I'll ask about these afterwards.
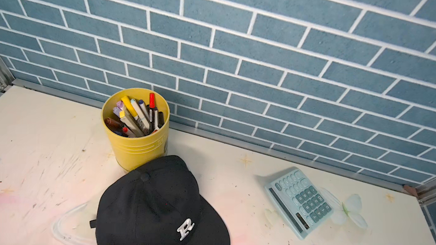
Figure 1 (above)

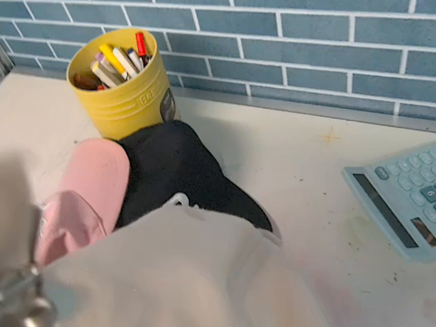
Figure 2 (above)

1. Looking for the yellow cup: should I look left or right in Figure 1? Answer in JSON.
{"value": "left"}
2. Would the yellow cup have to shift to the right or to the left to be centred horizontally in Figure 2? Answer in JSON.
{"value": "right"}
